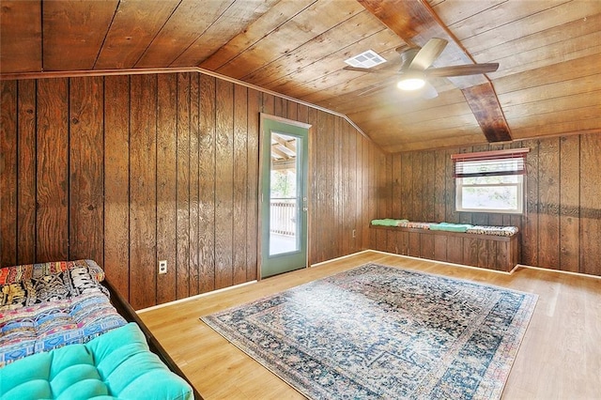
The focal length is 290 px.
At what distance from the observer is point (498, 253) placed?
4152 millimetres

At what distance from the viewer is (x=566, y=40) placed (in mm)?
2486

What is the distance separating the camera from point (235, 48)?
2.63 meters

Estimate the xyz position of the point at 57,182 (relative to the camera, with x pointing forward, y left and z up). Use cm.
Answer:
(234, 196, 14)

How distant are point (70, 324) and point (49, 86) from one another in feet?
6.44

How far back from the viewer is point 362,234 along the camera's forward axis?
546cm

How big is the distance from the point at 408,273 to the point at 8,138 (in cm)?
433

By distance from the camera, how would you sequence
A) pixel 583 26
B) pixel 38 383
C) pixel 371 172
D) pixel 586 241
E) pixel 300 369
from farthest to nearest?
pixel 371 172, pixel 586 241, pixel 583 26, pixel 300 369, pixel 38 383

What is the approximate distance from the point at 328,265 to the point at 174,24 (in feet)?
11.6

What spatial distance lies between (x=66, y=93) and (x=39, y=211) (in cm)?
97

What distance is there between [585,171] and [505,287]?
6.92ft

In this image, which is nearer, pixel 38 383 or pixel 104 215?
pixel 38 383

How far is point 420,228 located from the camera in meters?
4.93

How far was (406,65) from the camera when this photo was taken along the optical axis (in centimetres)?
265

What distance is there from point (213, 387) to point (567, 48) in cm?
388

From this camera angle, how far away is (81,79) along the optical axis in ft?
7.98

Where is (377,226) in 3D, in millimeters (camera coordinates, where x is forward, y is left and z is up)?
(5527, -1454, -508)

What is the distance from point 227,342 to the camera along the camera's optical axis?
217 cm

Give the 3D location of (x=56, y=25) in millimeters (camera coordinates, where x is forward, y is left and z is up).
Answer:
(1604, 1343, 960)

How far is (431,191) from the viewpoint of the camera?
5359 mm

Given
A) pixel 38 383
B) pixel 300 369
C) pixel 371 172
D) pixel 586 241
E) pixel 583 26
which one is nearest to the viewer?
pixel 38 383

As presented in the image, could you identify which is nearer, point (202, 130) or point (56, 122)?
point (56, 122)

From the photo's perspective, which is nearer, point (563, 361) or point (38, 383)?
point (38, 383)
